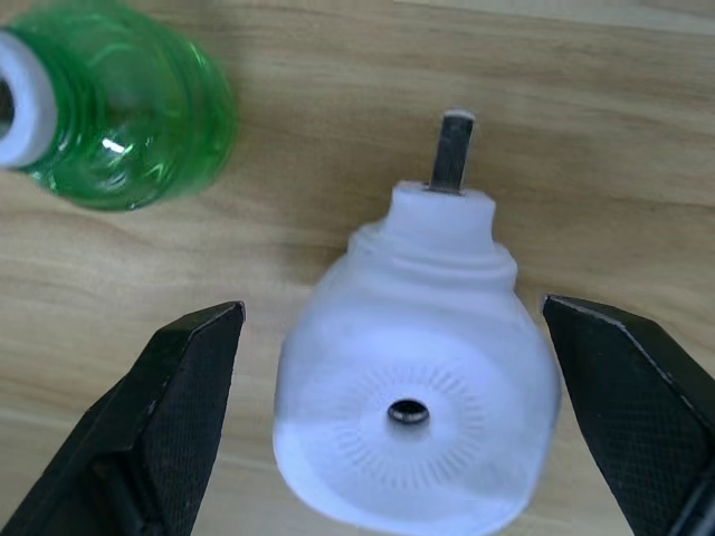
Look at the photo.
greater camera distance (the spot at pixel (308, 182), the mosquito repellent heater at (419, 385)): the spot at pixel (308, 182)
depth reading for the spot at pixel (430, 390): 8 cm
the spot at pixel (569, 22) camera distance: 9 cm
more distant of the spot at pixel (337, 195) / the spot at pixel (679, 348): the spot at pixel (337, 195)
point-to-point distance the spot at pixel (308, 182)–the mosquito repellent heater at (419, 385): 6 cm
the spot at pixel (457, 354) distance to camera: 8 cm
